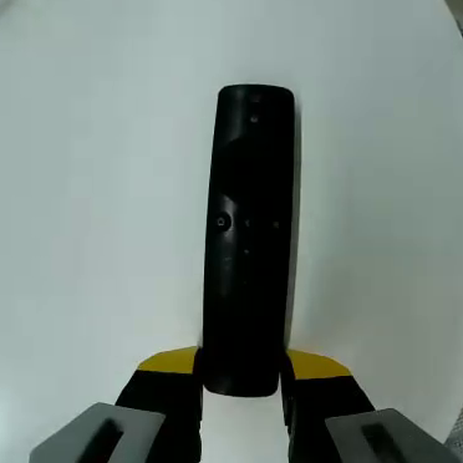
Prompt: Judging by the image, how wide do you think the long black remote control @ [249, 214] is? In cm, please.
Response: My estimate is 3.5 centimetres.

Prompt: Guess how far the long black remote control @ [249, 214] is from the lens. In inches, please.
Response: Looks like 4.3 inches.

